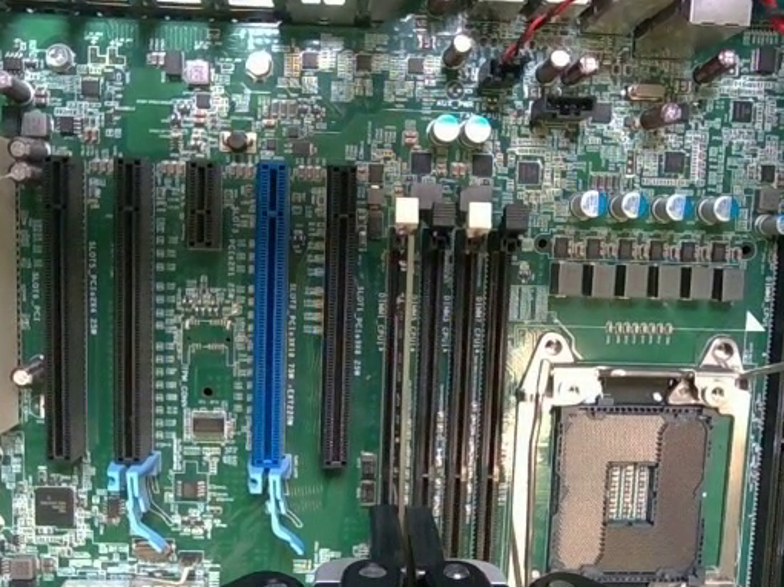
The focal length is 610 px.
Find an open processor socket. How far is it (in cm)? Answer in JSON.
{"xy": [634, 482], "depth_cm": 19.6}
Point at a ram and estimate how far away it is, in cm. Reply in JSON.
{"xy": [402, 382], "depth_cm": 18.9}
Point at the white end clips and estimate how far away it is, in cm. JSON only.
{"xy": [405, 212], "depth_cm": 17.1}
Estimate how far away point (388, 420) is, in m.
0.192
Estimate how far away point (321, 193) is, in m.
0.187
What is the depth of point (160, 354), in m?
0.188
